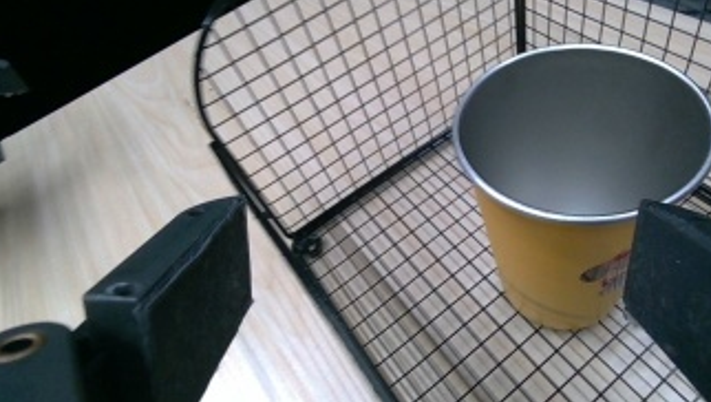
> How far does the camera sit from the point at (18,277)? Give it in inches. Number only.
14.6
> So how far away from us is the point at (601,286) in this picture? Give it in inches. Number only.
7.1
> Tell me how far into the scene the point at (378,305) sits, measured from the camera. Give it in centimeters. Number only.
27.1
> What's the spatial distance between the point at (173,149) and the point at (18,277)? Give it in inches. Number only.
5.6
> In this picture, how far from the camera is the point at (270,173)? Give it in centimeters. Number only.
36.2
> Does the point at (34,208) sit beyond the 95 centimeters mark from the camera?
No.
